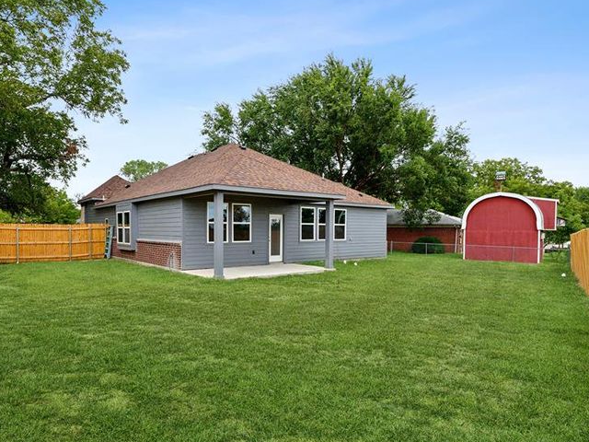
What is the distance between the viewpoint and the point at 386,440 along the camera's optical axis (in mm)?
2680

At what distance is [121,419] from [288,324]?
10.7 feet

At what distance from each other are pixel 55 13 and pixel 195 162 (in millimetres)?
10814

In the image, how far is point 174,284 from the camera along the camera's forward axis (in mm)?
9428

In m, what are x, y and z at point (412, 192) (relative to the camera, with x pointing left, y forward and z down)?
(-7.02, 24.94, -1.65)

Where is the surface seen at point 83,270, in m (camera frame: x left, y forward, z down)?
(6.61, 11.92, 1.54)

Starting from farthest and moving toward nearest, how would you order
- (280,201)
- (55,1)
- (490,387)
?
(55,1), (280,201), (490,387)

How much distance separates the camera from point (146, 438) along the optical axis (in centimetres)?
253

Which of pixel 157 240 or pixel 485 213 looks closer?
pixel 157 240

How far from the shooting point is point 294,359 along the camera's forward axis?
13.9ft

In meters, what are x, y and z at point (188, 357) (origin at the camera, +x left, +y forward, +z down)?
(1.16, 4.21, 1.49)

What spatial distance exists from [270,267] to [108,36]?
1638cm

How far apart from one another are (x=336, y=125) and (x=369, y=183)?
4.81 metres

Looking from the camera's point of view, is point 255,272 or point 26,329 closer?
point 26,329

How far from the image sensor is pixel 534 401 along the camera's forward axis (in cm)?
344

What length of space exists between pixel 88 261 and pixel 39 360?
12015 mm

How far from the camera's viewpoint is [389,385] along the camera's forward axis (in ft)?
12.0

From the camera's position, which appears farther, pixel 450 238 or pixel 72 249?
pixel 450 238

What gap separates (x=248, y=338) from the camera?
5029 mm

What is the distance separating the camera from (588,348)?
5.12 metres

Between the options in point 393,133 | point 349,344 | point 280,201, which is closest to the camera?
point 349,344

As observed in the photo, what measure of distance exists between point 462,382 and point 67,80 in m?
21.8

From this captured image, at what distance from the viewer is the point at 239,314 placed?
6.41 metres
